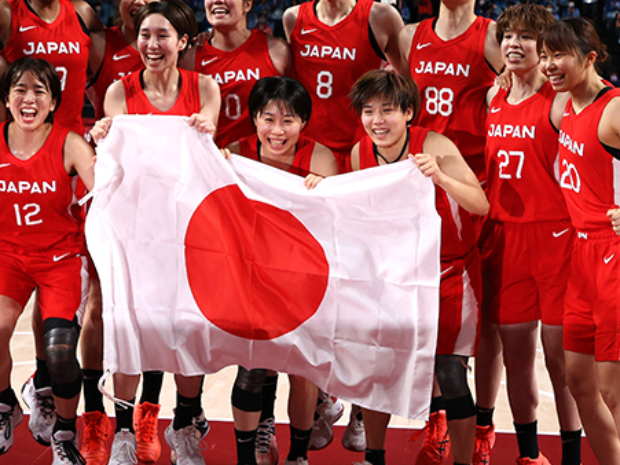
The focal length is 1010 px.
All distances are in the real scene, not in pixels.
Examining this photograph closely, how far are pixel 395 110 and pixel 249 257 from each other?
29.4 inches

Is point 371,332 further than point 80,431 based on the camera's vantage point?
No

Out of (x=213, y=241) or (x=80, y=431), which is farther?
(x=80, y=431)

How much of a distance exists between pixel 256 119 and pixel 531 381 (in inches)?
55.6

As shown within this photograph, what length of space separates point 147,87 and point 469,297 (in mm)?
1466

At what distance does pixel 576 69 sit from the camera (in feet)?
11.1

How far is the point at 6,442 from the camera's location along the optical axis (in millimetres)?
3852

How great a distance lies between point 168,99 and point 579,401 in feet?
6.12

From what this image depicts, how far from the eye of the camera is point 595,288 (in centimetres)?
340

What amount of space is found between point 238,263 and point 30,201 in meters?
0.83

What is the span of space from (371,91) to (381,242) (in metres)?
0.54

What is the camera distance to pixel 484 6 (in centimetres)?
2263

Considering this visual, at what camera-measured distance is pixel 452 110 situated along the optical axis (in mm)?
4124

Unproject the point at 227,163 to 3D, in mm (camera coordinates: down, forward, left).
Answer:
(-257, 3732, 305)

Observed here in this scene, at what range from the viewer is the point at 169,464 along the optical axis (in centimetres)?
425

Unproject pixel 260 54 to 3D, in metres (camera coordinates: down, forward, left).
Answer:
(-0.74, 4.20, 0.21)

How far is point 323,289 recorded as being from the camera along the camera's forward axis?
12.1ft

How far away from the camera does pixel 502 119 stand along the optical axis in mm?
3731

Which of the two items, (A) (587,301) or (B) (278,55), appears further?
(B) (278,55)

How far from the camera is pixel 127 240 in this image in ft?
12.2

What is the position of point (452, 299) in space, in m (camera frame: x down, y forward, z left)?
(0.24, 3.70, -0.52)
